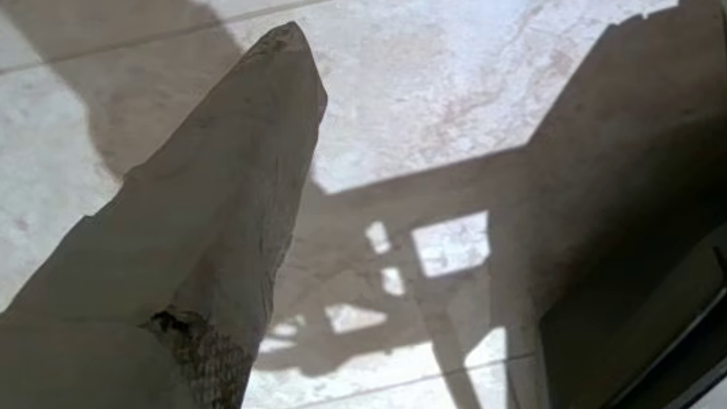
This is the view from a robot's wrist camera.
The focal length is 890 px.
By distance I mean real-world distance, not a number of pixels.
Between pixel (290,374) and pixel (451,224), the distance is 0.194 metres.
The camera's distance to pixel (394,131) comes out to 0.655 metres.
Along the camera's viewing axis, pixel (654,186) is 0.669 metres out.
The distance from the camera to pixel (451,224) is 0.696 metres.
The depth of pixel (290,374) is 0.776 metres.
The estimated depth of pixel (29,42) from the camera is 0.627 metres.
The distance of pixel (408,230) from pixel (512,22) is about 0.187 metres.
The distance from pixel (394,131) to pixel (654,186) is 0.208 metres.
